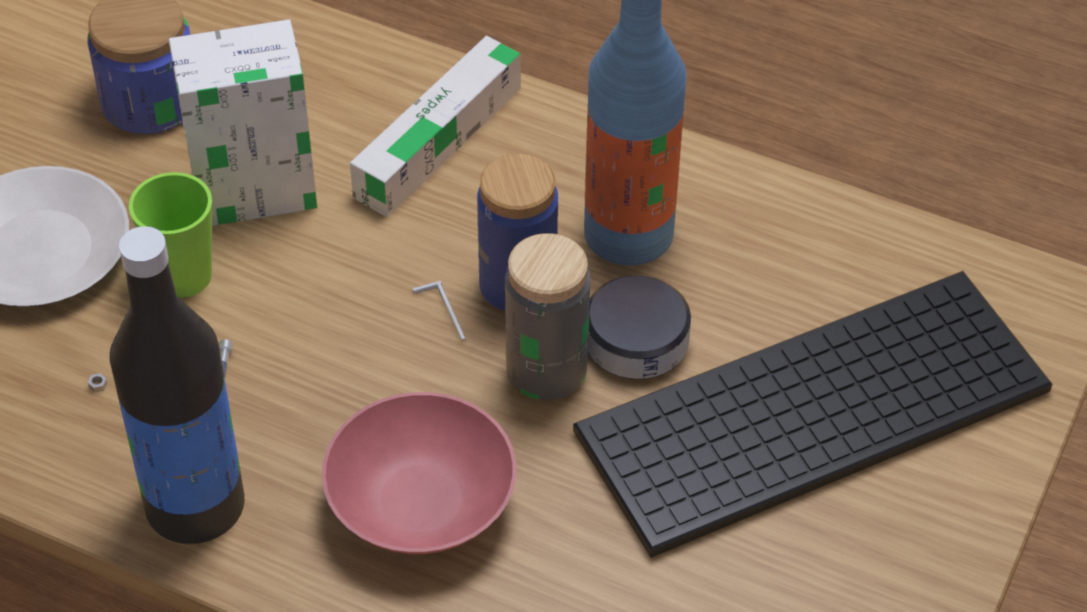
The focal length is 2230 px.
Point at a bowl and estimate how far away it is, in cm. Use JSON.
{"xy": [418, 472], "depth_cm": 171.4}
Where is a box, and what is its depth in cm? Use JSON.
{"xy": [435, 126], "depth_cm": 188.9}
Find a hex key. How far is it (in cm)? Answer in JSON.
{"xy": [446, 304], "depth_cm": 182.0}
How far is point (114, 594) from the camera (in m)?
2.46
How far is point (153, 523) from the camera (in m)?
1.68
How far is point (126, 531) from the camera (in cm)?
168.3
